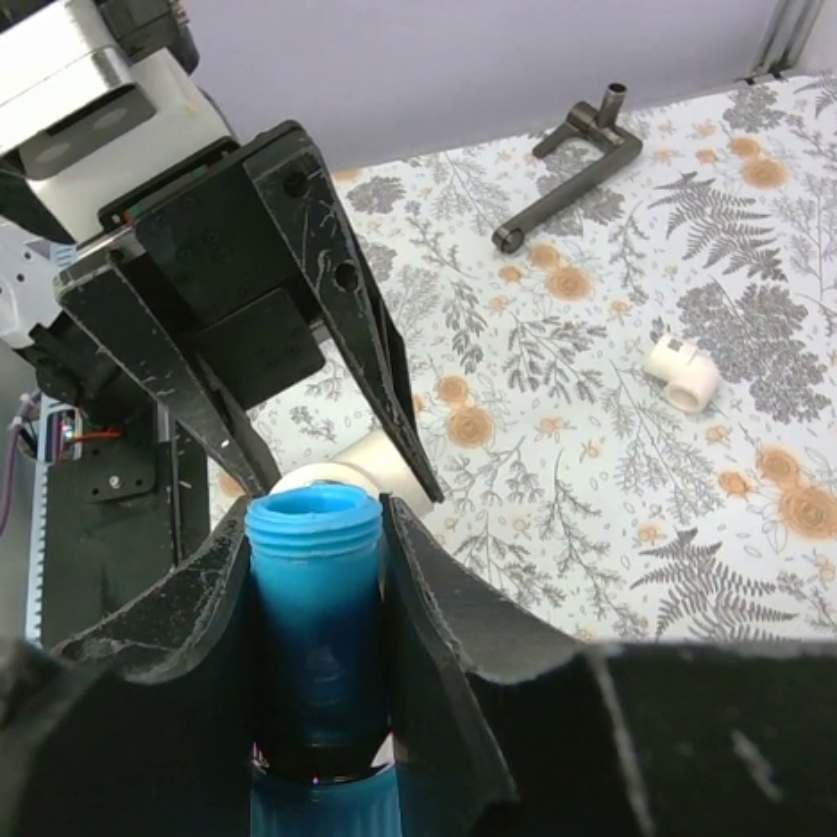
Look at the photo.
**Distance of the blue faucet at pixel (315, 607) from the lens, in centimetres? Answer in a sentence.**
The distance between the lens and the blue faucet at pixel (315, 607) is 10.6cm.

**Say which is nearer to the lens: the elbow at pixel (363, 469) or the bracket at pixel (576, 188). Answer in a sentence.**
When the elbow at pixel (363, 469) and the bracket at pixel (576, 188) are compared by distance to the camera, the closer is the elbow.

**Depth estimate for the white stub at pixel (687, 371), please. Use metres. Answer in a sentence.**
The white stub at pixel (687, 371) lies at roughly 0.561m from the camera.

